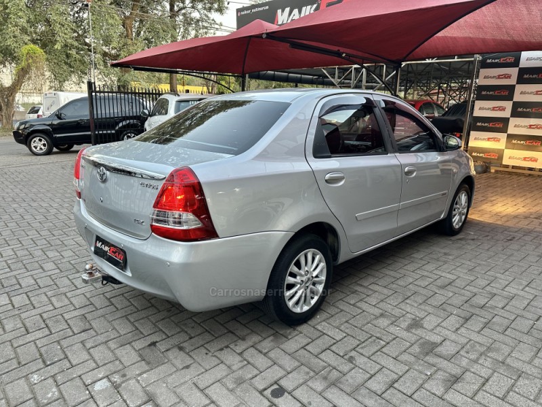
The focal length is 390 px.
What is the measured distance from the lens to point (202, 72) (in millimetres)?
9578

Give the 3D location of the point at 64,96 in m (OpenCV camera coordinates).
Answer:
(-8.21, -4.24, 15.60)

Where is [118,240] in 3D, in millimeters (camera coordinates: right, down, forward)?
(-981, 237, 2520)

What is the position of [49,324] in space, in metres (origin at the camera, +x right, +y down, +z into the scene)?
(-1.59, 0.87, 2.81)

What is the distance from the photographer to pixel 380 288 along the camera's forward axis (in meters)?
3.44

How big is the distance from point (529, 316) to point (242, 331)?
2.20 metres

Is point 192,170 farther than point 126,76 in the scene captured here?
No

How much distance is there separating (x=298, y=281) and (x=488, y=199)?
5.53m

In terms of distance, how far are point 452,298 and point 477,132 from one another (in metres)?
8.03

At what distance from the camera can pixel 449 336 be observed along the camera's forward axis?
274cm

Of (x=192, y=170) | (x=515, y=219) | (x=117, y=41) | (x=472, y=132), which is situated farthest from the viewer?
(x=117, y=41)

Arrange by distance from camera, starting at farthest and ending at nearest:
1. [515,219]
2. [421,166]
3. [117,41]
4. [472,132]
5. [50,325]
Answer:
[117,41]
[472,132]
[515,219]
[421,166]
[50,325]

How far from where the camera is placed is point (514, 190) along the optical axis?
763 cm

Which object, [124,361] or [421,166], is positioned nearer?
[124,361]

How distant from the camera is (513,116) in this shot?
9.14 metres

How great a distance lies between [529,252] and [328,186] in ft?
9.74

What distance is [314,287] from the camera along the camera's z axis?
2.91 m

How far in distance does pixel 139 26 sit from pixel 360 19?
19.6 meters

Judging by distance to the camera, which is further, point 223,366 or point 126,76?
point 126,76

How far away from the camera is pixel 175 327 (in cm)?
281

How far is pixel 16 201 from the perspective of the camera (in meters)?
6.09

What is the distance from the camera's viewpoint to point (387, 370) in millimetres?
2385

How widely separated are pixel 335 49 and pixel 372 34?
5.27 feet
